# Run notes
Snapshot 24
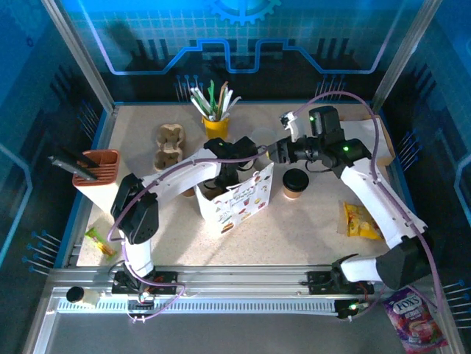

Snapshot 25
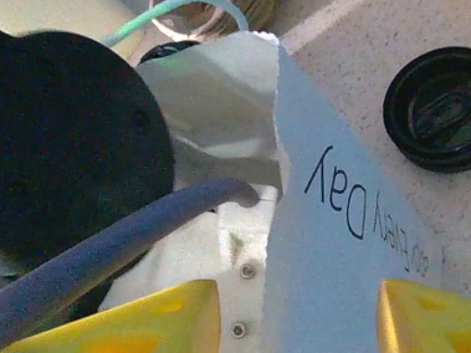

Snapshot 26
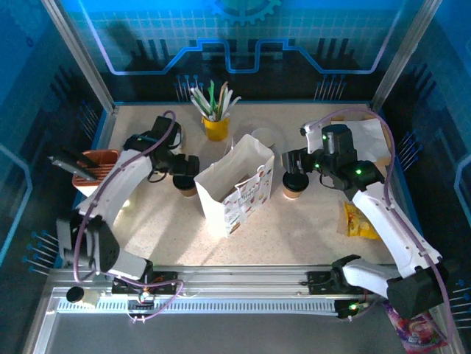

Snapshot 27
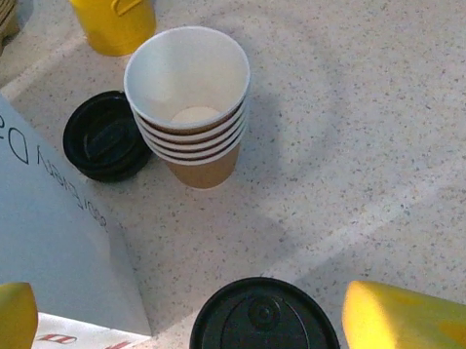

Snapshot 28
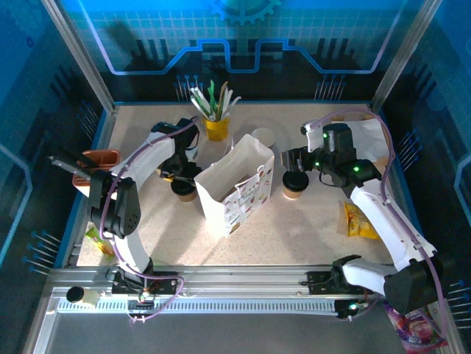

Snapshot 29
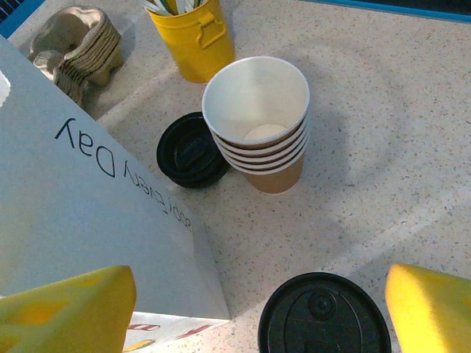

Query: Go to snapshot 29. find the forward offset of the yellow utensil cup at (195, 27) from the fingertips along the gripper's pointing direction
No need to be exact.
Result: Approx. 344 millimeters.
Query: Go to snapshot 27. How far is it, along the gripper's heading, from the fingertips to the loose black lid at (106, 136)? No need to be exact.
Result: Approx. 291 millimeters.
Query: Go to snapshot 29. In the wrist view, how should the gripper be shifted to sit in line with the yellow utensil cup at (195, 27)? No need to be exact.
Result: Left 77 millimeters and up 56 millimeters.
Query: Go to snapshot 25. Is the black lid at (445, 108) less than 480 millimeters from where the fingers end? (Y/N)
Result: Y.
